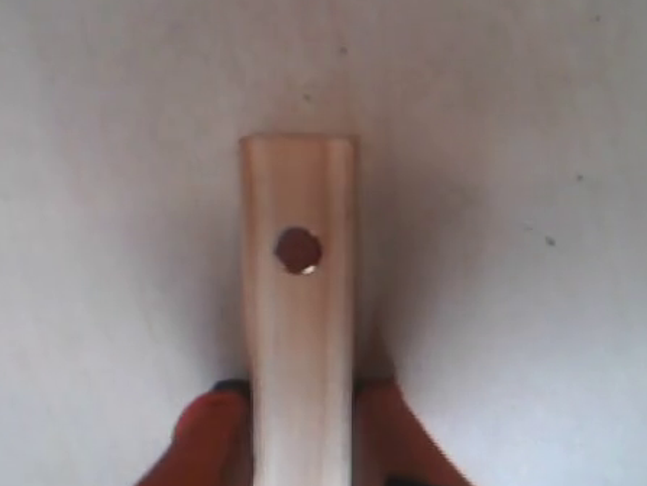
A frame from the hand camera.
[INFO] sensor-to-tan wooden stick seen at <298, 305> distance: 11.1 centimetres
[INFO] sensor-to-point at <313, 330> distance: 11.2 centimetres
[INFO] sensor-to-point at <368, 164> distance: 11.5 centimetres
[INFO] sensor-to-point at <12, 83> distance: 11.9 centimetres
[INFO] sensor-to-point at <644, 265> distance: 11.4 centimetres
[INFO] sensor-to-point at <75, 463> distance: 13.9 centimetres
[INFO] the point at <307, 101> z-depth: 11.3 centimetres
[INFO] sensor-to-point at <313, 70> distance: 11.2 centimetres
